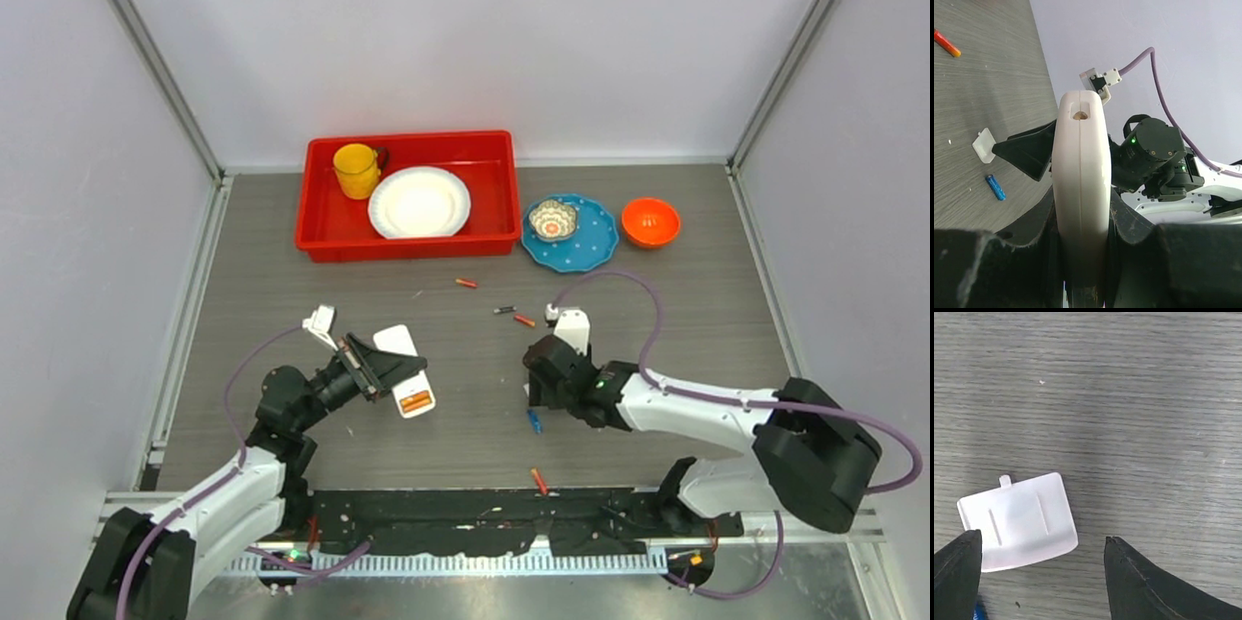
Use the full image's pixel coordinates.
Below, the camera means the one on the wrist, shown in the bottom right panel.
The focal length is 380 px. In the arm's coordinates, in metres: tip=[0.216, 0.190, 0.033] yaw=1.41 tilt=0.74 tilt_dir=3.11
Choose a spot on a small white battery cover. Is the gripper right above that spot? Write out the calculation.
Small white battery cover: pixel (1019, 519)
Spot straight below the gripper: (1047, 531)
Gap right in the picture ≈ -0.013 m
Gap up in the picture ≈ 0.005 m
Picture right, in the arm's axes = (cos(yaw), sin(yaw)) = (cos(1.41), sin(1.41)) = (0.160, 0.987)
Picture up, in the arm's axes = (-sin(yaw), cos(yaw)) = (-0.987, 0.160)
Move = gap right · picture right + gap up · picture up = -0.013 · (0.160, 0.987) + 0.005 · (-0.987, 0.160) = (-0.007, -0.012) m
Goal = tip + move = (0.216, 0.190) + (-0.007, -0.012) = (0.209, 0.178) m
Length of the move = √((-0.007)² + (-0.012)²) = 0.014 m
Lined up (within 0.02 m)? 0.014 < 0.02, so yes
